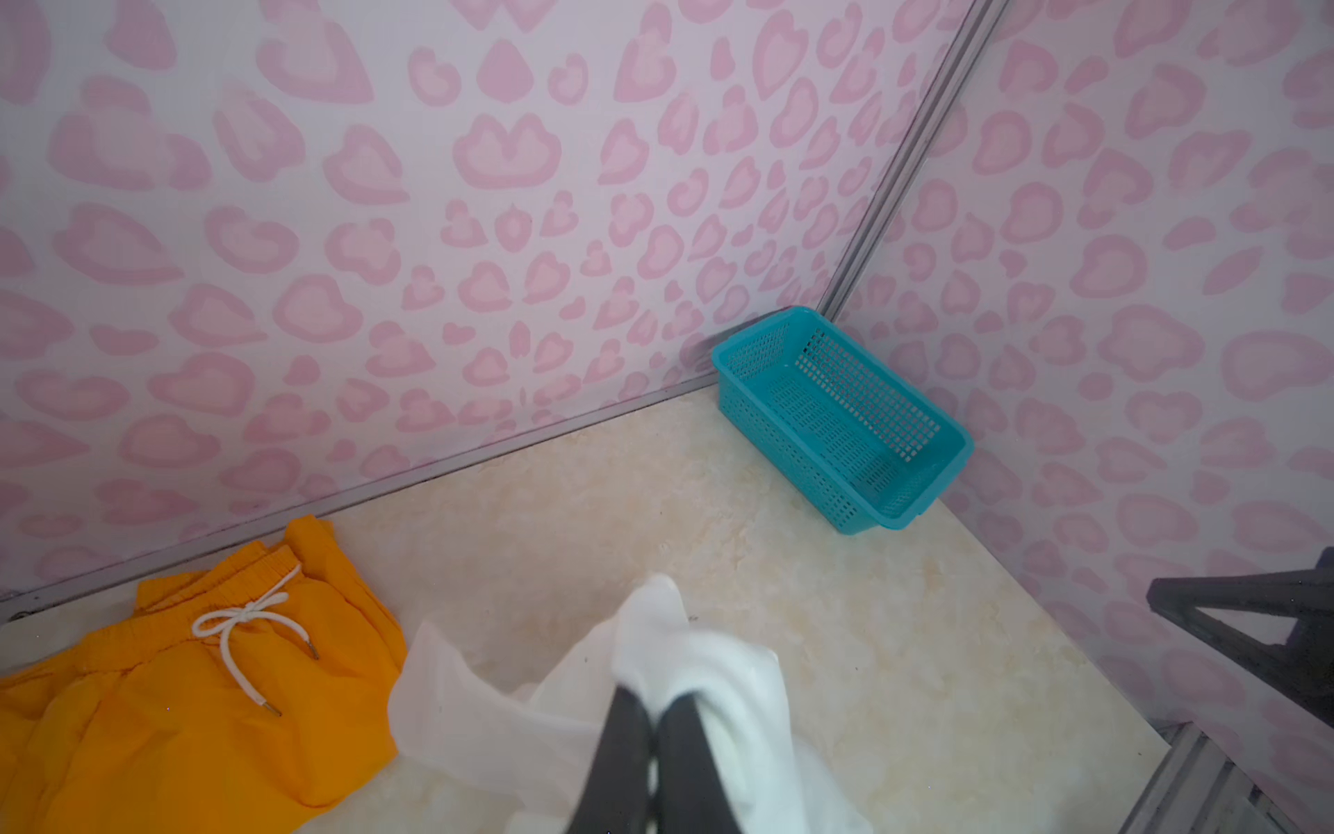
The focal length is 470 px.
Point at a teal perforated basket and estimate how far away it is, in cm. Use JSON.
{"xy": [868, 447], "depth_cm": 80.4}
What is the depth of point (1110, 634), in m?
0.664
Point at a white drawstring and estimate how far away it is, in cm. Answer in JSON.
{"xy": [233, 615], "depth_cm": 43.8}
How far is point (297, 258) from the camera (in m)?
0.415
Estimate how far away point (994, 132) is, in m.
0.617
